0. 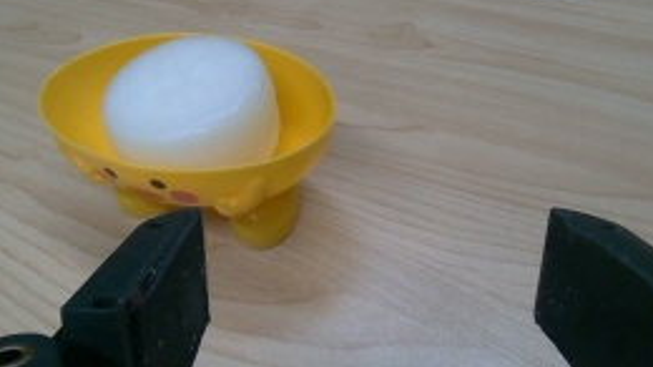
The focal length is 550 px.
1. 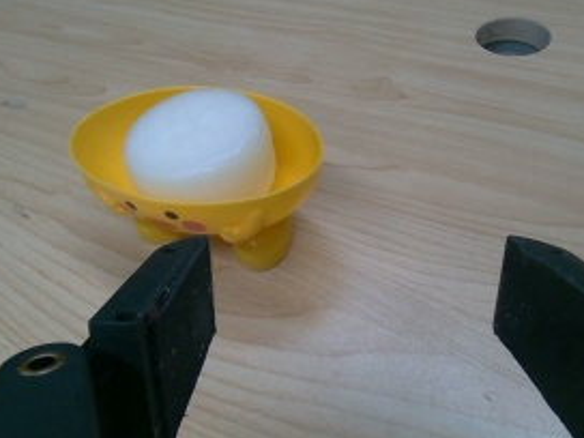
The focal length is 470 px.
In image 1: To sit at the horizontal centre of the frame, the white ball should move right.
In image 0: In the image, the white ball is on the left.
